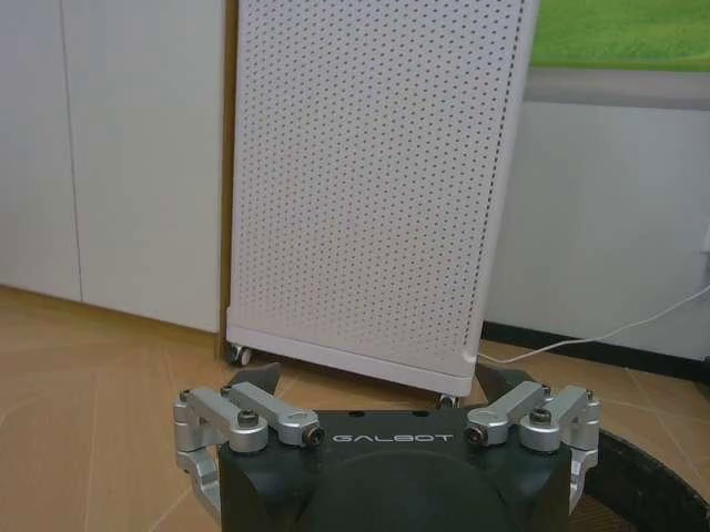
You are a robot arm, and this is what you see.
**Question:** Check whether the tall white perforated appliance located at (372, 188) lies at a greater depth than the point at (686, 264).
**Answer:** no

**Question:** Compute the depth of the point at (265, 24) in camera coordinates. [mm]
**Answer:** 820

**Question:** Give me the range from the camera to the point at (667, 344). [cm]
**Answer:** 118

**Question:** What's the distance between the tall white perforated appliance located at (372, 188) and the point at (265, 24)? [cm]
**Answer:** 37

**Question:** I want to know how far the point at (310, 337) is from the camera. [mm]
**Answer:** 937

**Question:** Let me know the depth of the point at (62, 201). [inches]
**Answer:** 41

